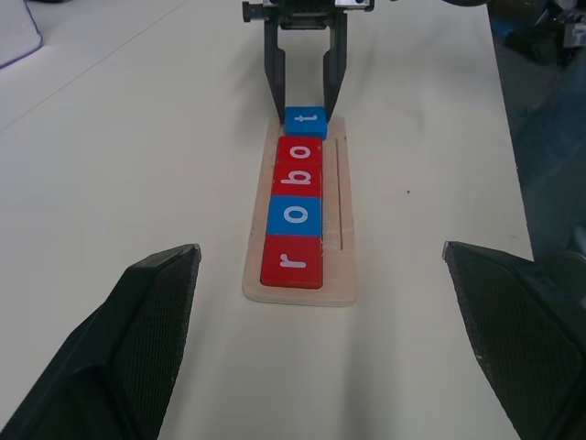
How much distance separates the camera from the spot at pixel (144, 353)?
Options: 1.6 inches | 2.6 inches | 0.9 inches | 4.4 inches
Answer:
2.6 inches
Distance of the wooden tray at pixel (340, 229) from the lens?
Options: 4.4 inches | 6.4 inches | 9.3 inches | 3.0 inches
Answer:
9.3 inches
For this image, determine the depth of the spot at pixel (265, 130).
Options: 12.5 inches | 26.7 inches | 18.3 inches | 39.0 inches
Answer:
12.5 inches
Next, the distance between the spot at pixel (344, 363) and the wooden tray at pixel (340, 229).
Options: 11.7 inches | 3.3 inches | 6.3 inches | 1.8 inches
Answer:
3.3 inches
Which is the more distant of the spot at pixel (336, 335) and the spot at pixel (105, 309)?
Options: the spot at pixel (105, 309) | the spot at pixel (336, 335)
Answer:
the spot at pixel (336, 335)
